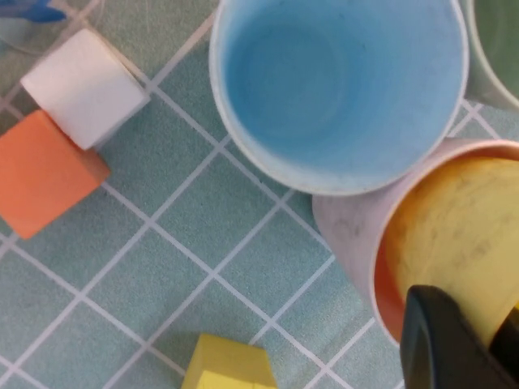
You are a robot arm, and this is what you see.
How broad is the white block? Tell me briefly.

Looks like 0.033 m.

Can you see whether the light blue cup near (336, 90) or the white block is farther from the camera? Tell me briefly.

The more distant is the light blue cup.

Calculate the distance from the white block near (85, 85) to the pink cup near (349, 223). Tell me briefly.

It comes to 0.112 m.

